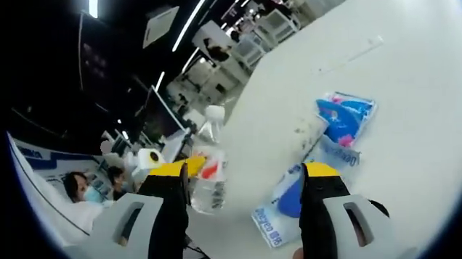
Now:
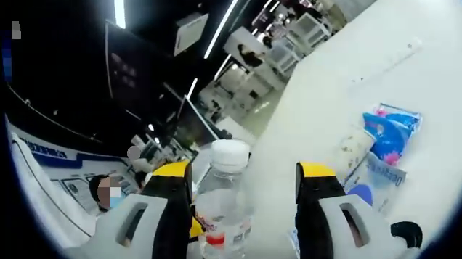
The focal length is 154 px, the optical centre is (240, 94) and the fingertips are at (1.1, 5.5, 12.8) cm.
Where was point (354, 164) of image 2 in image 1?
[308, 145]
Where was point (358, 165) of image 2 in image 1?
[312, 147]
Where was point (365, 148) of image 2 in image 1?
[318, 131]
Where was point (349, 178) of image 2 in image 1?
[305, 159]
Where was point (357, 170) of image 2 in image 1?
[311, 151]
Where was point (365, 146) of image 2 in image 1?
[318, 129]
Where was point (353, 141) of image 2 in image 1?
[305, 124]
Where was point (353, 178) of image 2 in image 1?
[309, 159]
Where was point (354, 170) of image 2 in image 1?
[309, 152]
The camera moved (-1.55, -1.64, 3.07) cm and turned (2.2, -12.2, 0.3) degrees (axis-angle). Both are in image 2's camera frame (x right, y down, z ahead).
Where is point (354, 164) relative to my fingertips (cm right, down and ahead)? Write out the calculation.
Match in image 1: (308, 145)
Lens distortion: too large to triangulate
Depth by eye ≈ 18.7 cm
Right of the camera ≈ 19.4 cm
Down from the camera ≈ 11.9 cm
Offset = (right, down, depth) − fingertips = (19.4, 11.9, 18.7) − (1.1, 5.5, 12.8) = (18.3, 6.4, 5.9) cm
Between the fingers? no
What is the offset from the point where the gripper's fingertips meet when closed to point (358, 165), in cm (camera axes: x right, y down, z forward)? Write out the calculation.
Match in image 1: (312, 147)
Lens distortion: too large to triangulate
Depth by eye ≈ 19.2 cm
Right of the camera ≈ 21.1 cm
Down from the camera ≈ 12.8 cm
Offset = (right, down, depth) − fingertips = (21.1, 12.8, 19.2) − (1.1, 5.5, 12.8) = (20.0, 7.3, 6.4) cm
Between the fingers? no
